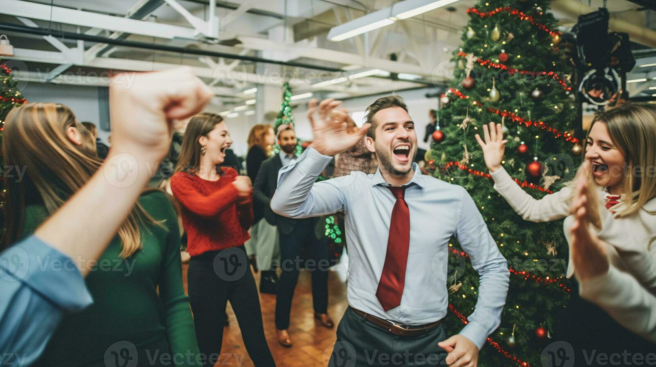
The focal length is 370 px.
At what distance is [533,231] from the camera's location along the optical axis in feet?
7.99

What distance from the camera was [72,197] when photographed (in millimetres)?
422

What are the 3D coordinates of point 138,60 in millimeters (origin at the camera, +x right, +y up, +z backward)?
(-5622, 3652, -10853)

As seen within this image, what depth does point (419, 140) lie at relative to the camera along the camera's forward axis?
14.7 metres

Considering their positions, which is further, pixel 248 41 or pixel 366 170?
pixel 248 41

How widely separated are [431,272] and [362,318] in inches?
14.1

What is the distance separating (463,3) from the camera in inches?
274

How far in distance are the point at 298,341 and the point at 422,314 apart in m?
2.06

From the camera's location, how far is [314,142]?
1549 mm

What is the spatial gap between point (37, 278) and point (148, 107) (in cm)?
22

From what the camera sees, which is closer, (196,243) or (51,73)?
(196,243)

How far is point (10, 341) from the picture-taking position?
1.22 feet

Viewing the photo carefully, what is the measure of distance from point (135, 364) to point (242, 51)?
942cm

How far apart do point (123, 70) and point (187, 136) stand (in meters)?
9.19

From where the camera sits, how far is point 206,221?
227cm

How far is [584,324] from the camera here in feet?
5.12

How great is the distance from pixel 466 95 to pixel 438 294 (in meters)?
1.56

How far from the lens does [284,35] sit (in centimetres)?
831

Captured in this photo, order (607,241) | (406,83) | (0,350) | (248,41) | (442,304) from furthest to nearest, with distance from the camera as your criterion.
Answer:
(406,83), (248,41), (442,304), (607,241), (0,350)

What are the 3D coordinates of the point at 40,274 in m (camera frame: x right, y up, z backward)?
(-0.29, -0.09, -0.37)

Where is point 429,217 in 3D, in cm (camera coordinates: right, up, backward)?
(44, -15, -164)

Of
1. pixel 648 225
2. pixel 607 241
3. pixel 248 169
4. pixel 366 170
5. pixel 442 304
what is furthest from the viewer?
pixel 248 169

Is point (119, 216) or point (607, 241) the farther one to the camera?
point (607, 241)
